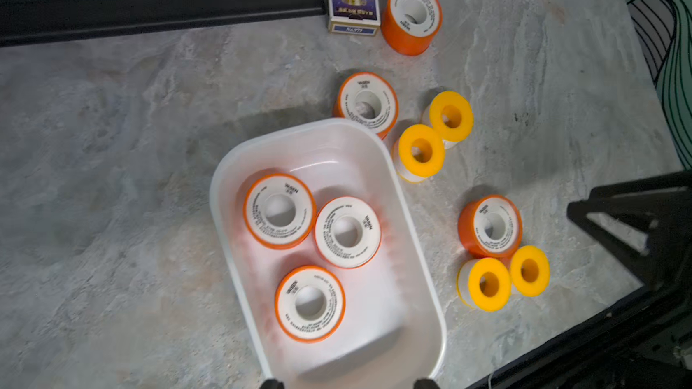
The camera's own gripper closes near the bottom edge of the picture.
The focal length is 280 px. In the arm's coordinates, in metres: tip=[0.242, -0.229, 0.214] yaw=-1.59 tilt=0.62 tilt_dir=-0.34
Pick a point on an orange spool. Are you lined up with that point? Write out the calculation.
Orange spool: pixel (412, 16)
Spot straight below the gripper: (308, 306)
Error right in the picture ≈ 0.127 m
Error up in the picture ≈ 0.331 m
Picture right, in the arm's axes = (cos(yaw), sin(yaw)) = (cos(-1.59), sin(-1.59)) = (-0.019, -1.000)
Picture up, in the arm's axes = (-sin(yaw), cos(yaw)) = (1.000, -0.019)
Move = error right · picture right + error up · picture up = 0.127 · (-0.019, -1.000) + 0.331 · (1.000, -0.019) = (0.329, -0.133) m
New position = tip + move = (0.242, -0.229) + (0.329, -0.133) = (0.571, -0.362) m
Distance to move = √(0.329² + (-0.133)²) = 0.355 m
Lined up (within 0.02 m)? 0.355 ≥ 0.02, so no
